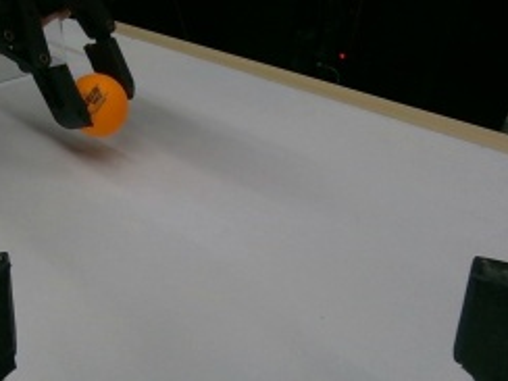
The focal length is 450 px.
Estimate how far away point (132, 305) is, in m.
0.211
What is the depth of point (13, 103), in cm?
38.9
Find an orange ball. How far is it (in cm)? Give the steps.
Position in the image: (103, 92)
Endpoints: (101, 77), (107, 135)
Span in pixels = √((107 - 101)² + (135 - 77)²) = 58 px
True span ≈ 3.6 cm
Distance from the camera = focal length · true span / span in pixels = 450 · 3.6 / 58 = 27.9 cm
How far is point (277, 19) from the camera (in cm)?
133.1
